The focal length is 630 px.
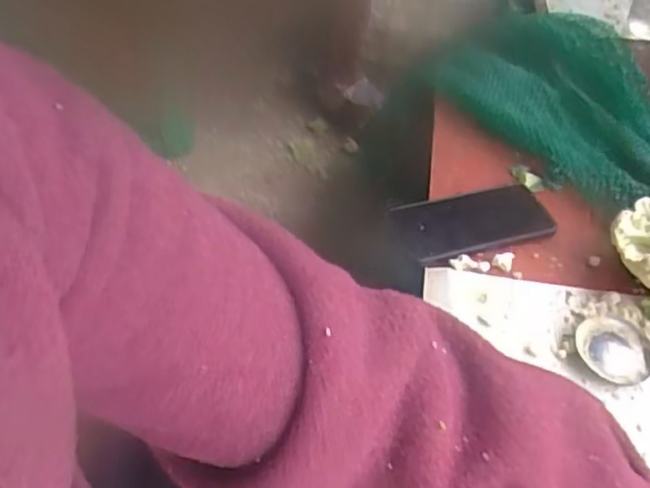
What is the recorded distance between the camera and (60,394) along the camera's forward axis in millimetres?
180

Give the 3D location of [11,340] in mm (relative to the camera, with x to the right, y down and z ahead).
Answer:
(-78, 24, 156)

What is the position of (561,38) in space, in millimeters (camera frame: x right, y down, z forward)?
(302, -264, 815)

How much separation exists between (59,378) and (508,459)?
169 millimetres

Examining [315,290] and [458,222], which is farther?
[458,222]

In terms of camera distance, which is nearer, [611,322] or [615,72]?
[611,322]

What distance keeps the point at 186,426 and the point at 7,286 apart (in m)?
0.09

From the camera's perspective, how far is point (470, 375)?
275mm

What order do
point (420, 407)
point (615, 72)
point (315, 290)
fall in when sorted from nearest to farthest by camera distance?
point (315, 290), point (420, 407), point (615, 72)

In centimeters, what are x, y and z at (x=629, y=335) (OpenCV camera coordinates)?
(26.2, 7.9, 55.0)

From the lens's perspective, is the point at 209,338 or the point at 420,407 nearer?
the point at 209,338

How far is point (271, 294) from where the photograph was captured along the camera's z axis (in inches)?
8.79

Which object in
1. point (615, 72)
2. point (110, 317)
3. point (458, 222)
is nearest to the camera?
point (110, 317)

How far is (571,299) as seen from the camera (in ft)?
1.89

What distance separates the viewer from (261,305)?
216 mm

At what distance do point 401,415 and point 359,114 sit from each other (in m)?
1.11

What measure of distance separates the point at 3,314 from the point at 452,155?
0.61 m

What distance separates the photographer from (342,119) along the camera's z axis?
4.410ft

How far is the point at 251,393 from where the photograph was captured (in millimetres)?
218

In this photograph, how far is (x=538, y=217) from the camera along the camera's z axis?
0.63 metres

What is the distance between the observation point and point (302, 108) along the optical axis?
1.35 metres

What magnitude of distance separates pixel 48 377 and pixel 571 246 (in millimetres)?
558

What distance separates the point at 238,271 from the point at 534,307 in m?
0.43
